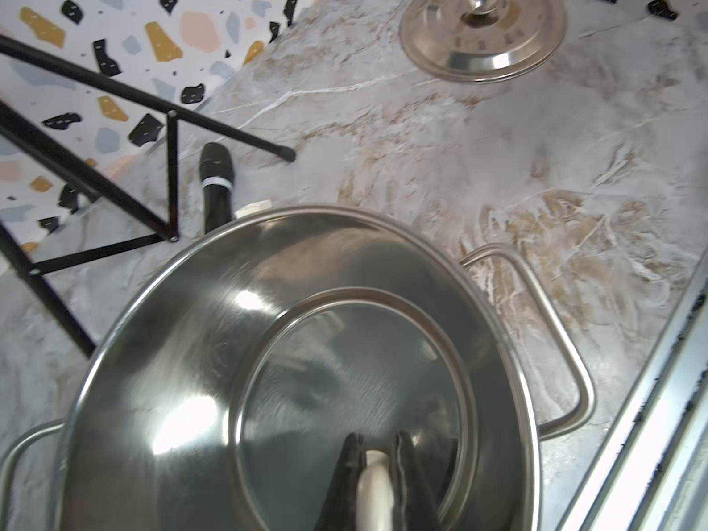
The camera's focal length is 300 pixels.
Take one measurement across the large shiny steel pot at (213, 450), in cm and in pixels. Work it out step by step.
Actual size ≈ 28.0 cm
Edges: (89, 370), (586, 370)
Apparent size = 586 − 89 = 497 px
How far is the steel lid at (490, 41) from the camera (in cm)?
47.0
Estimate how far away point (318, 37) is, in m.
0.542
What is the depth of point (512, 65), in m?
0.456
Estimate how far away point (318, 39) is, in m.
0.539
